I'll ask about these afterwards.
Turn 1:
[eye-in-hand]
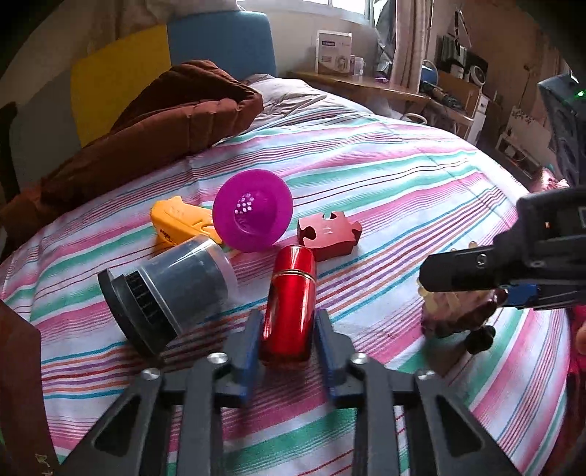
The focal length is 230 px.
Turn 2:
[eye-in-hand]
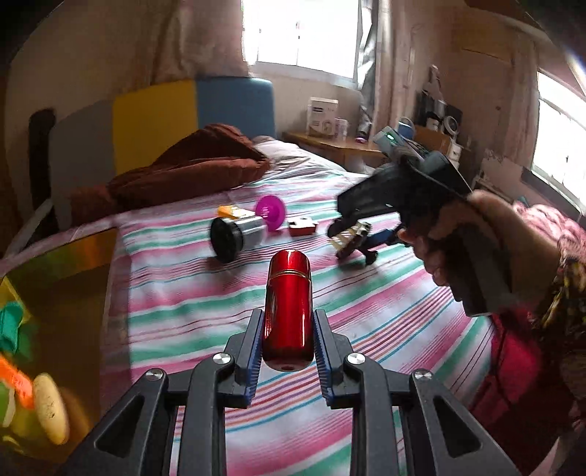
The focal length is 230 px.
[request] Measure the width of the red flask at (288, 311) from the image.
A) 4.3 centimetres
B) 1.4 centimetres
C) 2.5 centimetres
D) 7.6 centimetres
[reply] C
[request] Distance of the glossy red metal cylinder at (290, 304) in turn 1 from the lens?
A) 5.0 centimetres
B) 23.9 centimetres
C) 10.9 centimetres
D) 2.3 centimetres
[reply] C
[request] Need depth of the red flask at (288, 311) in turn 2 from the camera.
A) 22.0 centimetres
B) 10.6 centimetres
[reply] B
